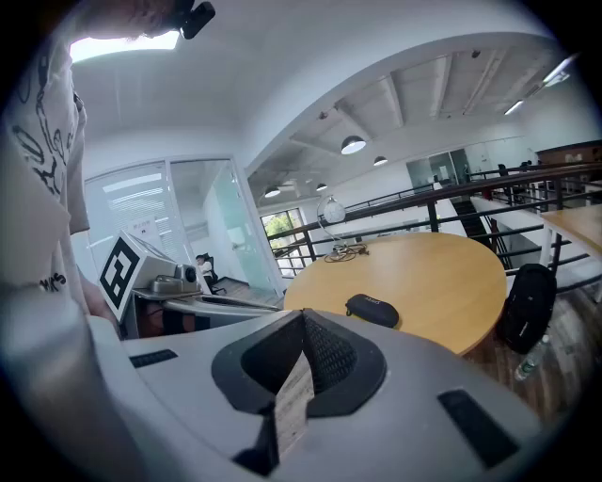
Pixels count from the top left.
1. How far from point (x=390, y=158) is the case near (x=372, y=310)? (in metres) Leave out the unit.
6.43
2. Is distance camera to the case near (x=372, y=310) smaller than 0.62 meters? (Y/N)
Y
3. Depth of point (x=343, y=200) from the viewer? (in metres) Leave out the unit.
6.27
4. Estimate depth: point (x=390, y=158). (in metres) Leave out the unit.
4.64
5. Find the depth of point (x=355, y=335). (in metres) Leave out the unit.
0.06
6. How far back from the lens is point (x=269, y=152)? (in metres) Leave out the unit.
1.87
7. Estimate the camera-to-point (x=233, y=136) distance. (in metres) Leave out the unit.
1.93
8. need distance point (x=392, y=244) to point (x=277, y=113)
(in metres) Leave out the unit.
1.92
